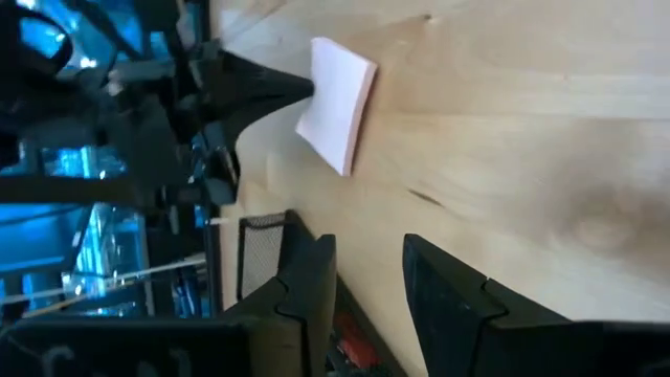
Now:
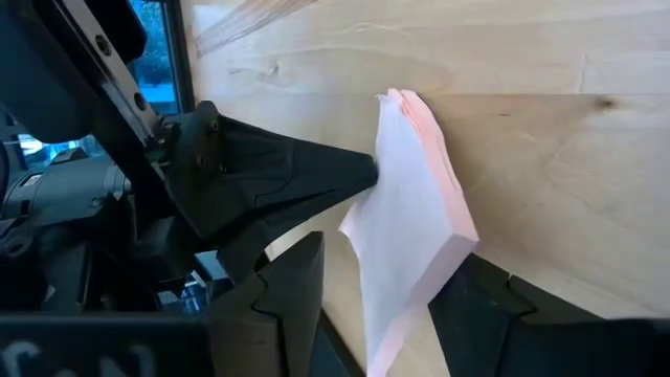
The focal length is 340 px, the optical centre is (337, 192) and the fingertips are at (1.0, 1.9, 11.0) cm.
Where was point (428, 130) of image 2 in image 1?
[343, 48]
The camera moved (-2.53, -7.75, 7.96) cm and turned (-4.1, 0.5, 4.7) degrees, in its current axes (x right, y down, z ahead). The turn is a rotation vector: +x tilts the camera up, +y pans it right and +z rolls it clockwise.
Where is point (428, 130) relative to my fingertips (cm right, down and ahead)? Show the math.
In image 1: (343, 48)
Lens distortion: small
Corrected for the turn = (343, 48) rotated by (4.1, -0.5, -4.7) degrees = (327, 18)
Parallax in y = 18 - 130 = -112 px
Pixels from centre = 18 - 192 = -174 px
Depth = (focal length * move down - pixels from centre * move ahead) / parallax = (340 * (-7.75) - (-174) * 7.96) / (-112) = (-2635 - (-1385.04)) / (-112) = -1249.96 / (-112) = 11.2 cm
Right of the camera = (x - centre x) * depth / focal length = (428 - 337) * 11.2 / 340 = 3.0 cm
Down from the camera = (y - centre y) * depth / focal length = (130 - 192) * 11.2 / 340 = -2.0 cm
Offset = (right, down, depth) - fingertips = (3.0, -2.0, 11.2) - (1.0, 1.9, 11.0) = (2.0, -3.9, 0.2) cm
Between the fingers? no
